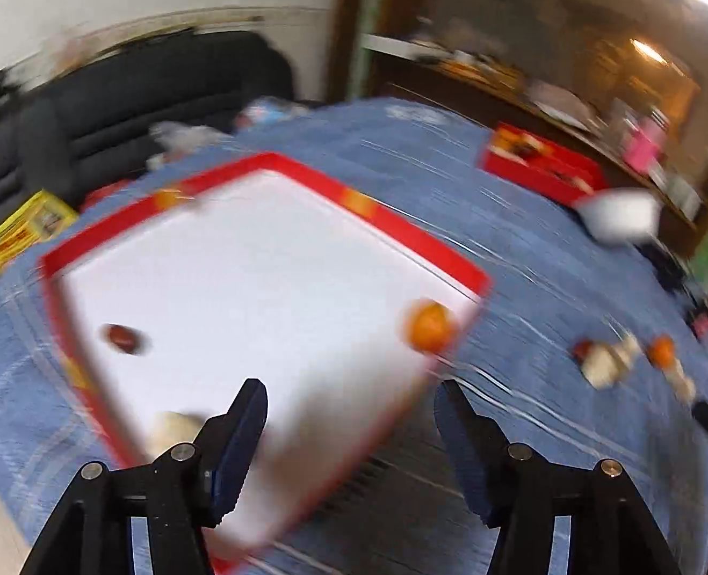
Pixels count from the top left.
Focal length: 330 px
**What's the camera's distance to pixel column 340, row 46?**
Roughly 1133 millimeters from the viewpoint.

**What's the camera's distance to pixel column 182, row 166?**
Roughly 333 millimeters from the viewpoint.

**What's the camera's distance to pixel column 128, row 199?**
Roughly 273 millimeters from the viewpoint.

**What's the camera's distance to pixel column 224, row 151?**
Roughly 369 millimeters from the viewpoint.

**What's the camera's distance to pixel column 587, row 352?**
Roughly 226 millimeters from the viewpoint.

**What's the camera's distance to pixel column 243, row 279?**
Roughly 229 millimeters from the viewpoint.

